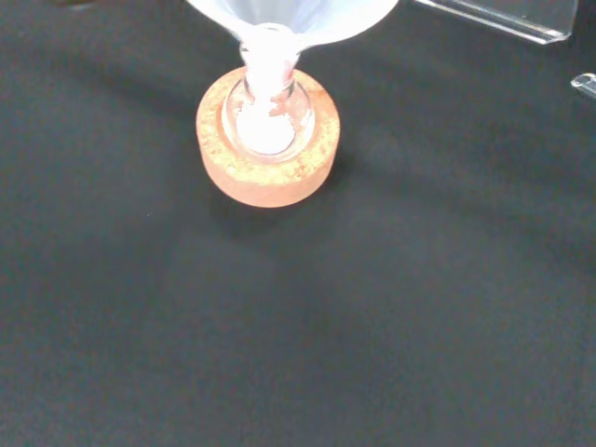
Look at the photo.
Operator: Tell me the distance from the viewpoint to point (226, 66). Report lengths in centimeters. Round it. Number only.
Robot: 35
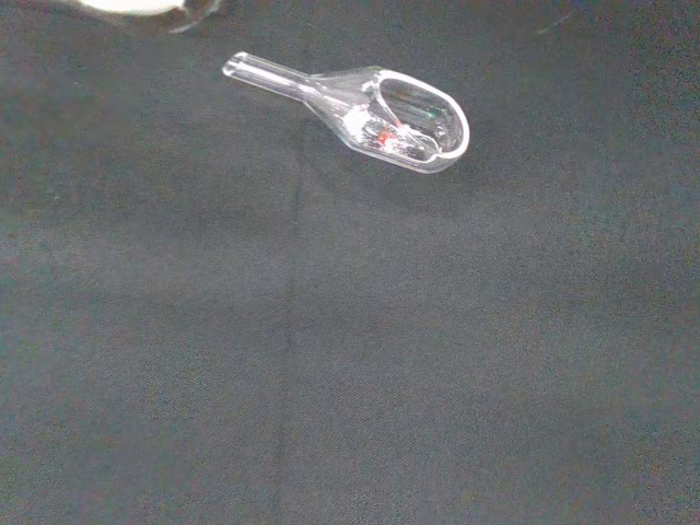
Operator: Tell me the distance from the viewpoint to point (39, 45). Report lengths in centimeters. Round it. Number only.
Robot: 28
